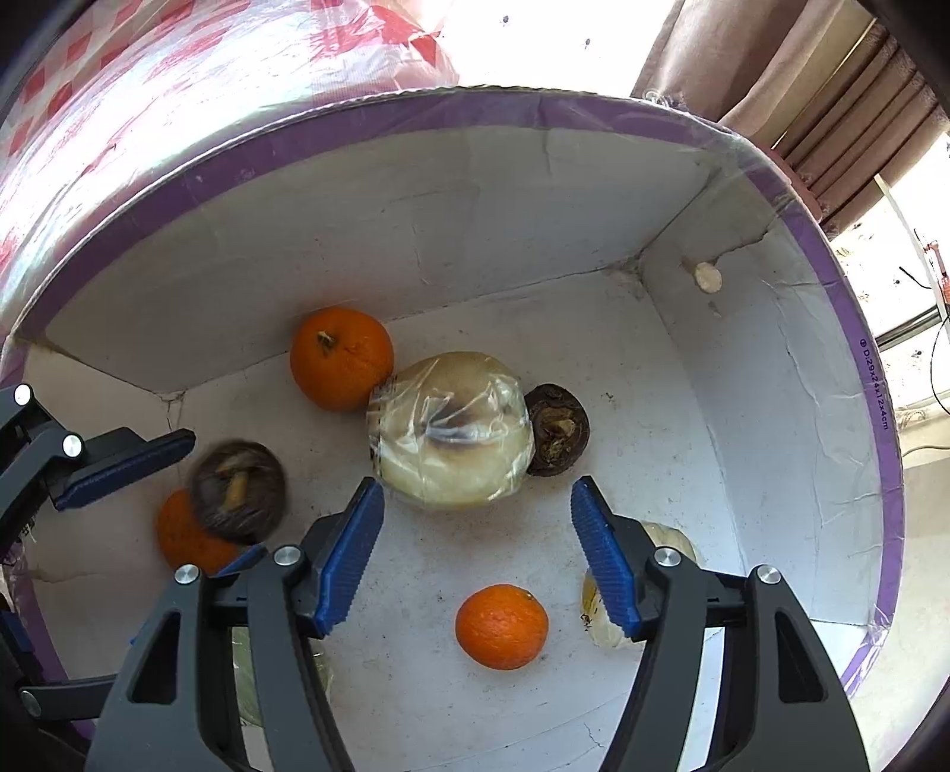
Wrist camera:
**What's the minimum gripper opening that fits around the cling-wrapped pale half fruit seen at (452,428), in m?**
Roughly 0.060 m.

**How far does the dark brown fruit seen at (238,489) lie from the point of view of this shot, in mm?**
About 111 mm.

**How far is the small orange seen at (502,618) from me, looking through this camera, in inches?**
Close to 4.5 in.

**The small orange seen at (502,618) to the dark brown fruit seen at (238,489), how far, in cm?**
Looks like 10.7 cm.

